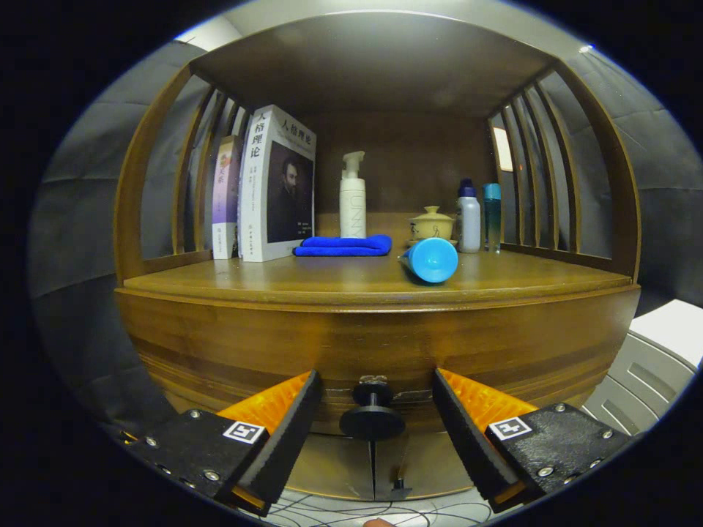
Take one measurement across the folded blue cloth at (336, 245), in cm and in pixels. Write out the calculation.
Real size ≈ 14.1 cm
Edge pixels: (300, 245), (391, 245)
Apparent size = 391 − 300 = 91 px
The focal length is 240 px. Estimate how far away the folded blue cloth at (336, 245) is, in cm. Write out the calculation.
Distance = focal length × real size / apparent size = 240 × 14.1 / 91 = 37.2 cm
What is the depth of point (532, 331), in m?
0.136
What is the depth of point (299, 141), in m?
0.351
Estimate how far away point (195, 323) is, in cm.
13.9
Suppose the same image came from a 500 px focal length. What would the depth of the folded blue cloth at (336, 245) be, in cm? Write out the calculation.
Distance = focal length × real size / apparent size = 500 × 14.1 / 91 = 77.5 cm
